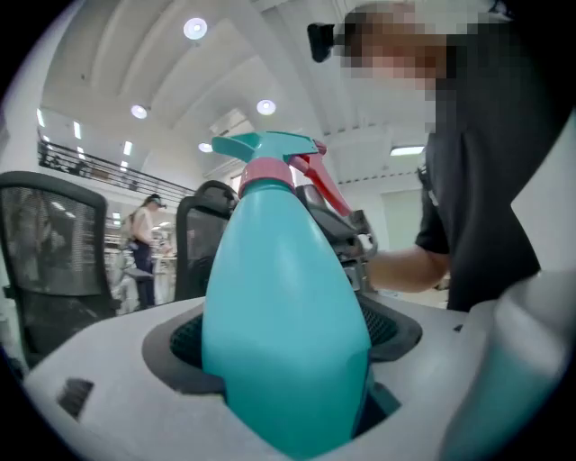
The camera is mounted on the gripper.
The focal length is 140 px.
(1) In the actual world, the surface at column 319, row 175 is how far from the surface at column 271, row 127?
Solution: 3.259 m
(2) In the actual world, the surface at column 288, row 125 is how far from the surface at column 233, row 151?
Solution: 2.736 m
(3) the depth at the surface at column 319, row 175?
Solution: 0.132 m
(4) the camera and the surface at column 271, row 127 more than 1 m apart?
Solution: yes
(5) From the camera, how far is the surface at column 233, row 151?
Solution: 0.120 m
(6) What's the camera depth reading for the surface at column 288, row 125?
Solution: 2.144 m
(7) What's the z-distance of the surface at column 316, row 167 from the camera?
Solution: 0.129 m
